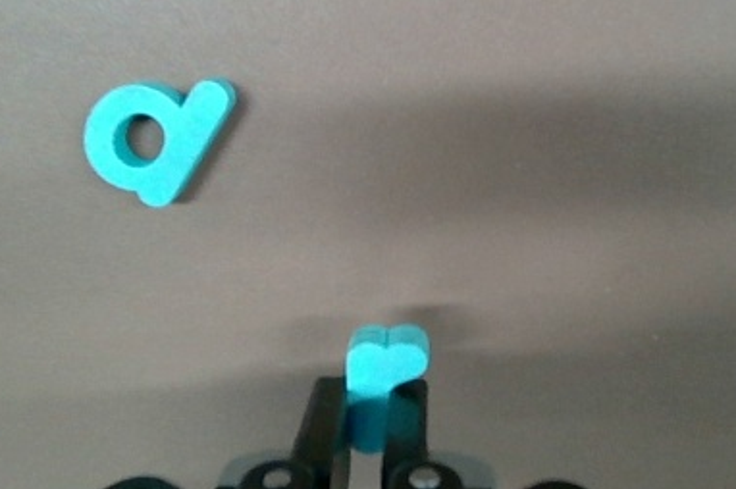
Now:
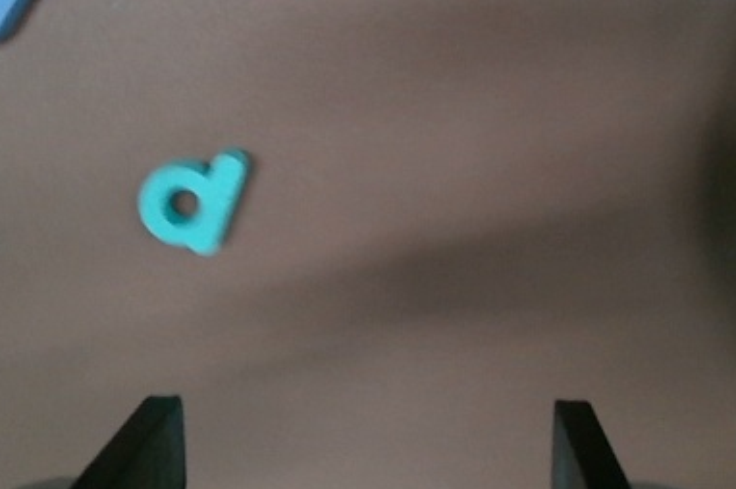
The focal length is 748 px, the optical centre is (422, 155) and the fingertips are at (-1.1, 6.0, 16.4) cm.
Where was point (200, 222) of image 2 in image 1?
[160, 165]
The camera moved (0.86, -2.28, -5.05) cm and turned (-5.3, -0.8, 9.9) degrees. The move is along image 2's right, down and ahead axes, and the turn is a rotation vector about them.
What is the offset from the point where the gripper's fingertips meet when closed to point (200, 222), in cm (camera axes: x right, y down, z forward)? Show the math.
Match in image 1: (160, 165)
Lens distortion: small
Without the rotation = (160, 165) rotated by (5.3, 0.8, -9.9) degrees = (171, 140)
Shift in y = 140 − 222 = -82 px
Pixels from centre = 140 − 155 = -15 px
Depth = (focal length × move down − pixels from centre × move ahead) ÷ shift = (748 × (-2.28) − (-15) × (-5.05)) ÷ (-82) = (-1705.44 − 75.75) ÷ (-82) = -1781.19 ÷ (-82) = 21.7 cm
Right of the camera = (x − centre x) × depth ÷ focal length = (200 − 422) × 21.7 ÷ 748 = -6.4 cm
Down from the camera = (y − centre y) × depth ÷ focal length = (222 − 155) × 21.7 ÷ 748 = 1.9 cm
Offset = (right, down, depth) − fingertips = (-6.4, 1.9, 21.7) − (-1.1, 6.0, 16.4) = (-5.3, -4.1, 5.3) cm
Between the fingers? no
